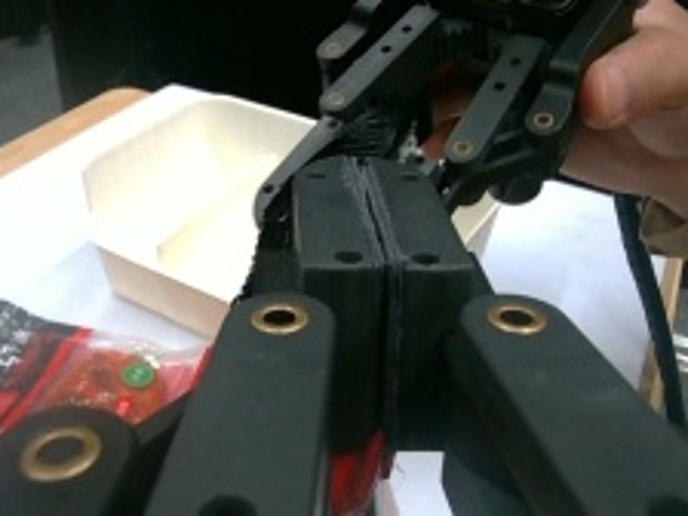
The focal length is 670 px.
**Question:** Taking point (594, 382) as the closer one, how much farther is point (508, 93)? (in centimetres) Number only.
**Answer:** 11.5

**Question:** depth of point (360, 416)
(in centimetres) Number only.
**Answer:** 9.1

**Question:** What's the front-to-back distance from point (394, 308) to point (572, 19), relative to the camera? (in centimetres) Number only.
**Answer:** 10.7

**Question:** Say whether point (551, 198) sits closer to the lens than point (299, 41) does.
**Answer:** Yes.

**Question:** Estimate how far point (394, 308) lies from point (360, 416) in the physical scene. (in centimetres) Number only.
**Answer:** 1.6

